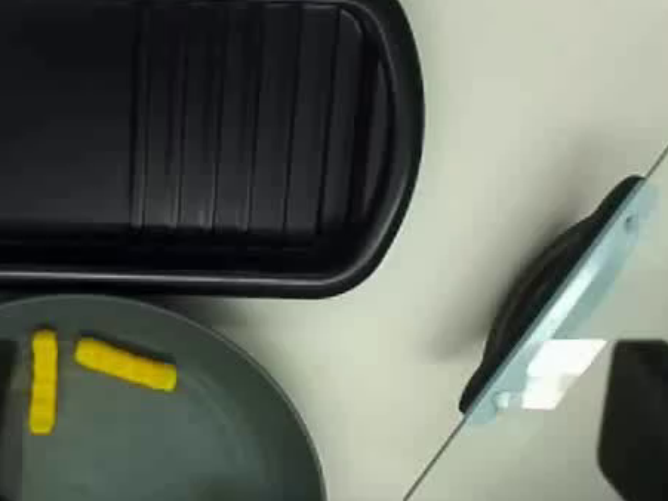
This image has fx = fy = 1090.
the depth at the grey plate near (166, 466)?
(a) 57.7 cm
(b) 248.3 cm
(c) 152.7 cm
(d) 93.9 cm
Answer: a
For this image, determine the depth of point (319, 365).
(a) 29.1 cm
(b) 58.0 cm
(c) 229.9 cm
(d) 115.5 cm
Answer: b
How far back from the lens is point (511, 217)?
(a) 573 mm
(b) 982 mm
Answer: a
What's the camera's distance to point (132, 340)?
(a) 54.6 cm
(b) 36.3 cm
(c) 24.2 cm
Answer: a
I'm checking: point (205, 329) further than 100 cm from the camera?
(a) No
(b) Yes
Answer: a
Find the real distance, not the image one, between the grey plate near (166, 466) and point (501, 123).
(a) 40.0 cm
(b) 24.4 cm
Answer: b
